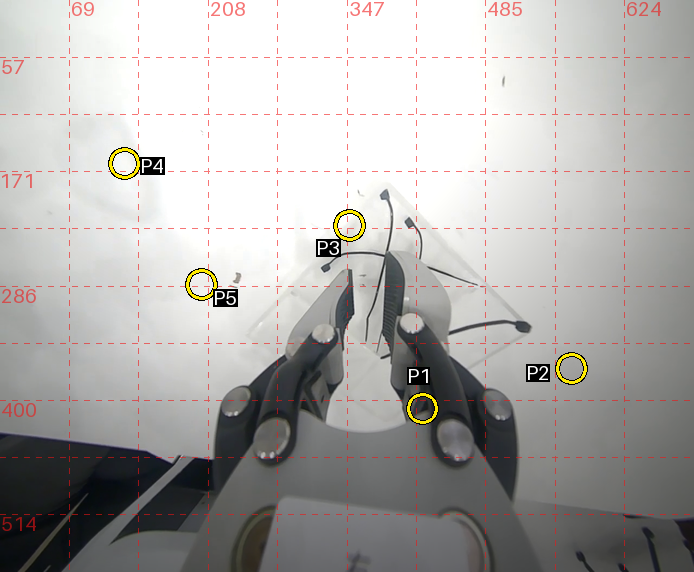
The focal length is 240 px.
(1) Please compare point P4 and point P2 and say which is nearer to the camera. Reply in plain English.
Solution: Looking at point P4 and point P2, what sits nearer the lens is point P4.
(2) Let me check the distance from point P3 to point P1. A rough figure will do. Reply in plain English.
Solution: The distance from point P3 to point P1 is 92 millimetres.
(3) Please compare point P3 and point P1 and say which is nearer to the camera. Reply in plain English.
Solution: Of point P3 and point P1, the camera is closer to point P1.
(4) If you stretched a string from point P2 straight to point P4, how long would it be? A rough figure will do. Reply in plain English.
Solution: A straight line from point P2 to point P4 would be 298 millimetres long.
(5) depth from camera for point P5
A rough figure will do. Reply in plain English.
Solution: From the look of it, point P5 is 147 millimetres from the camera.
